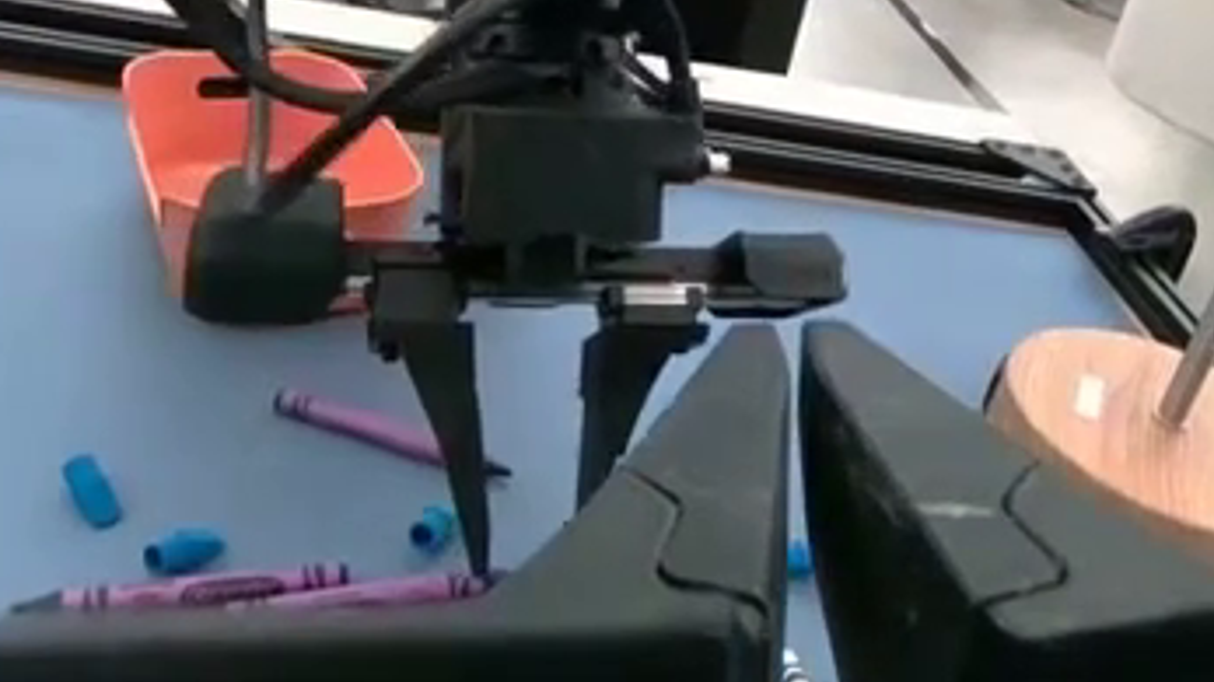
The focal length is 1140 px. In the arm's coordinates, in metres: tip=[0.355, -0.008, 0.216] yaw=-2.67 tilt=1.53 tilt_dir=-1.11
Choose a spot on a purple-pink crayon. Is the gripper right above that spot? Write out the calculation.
Purple-pink crayon: at (330, 414)
Where the gripper would land: below the image
Error right in the image ≈ -0.098 m
Error up in the image ≈ 0.259 m
Image right, in the arm's axes = (cos(yaw), sin(yaw)) = (cos(-2.67), sin(-2.67)) = (-0.891, -0.454)
Image up, in the arm's axes = (-sin(yaw), cos(yaw)) = (0.454, -0.891)
Move = error right * image right + error up * image up = -0.098 * (-0.891, -0.454) + 0.259 * (0.454, -0.891) = (0.205, -0.186) m
New position = tip + move = (0.355, -0.008) + (0.205, -0.186) = (0.560, -0.194) m
Length of the move = sqrt(0.205^2 + (-0.186)^2) = 0.277 m
Lined up (within 0.02 m)? 0.277 >= 0.02, so no
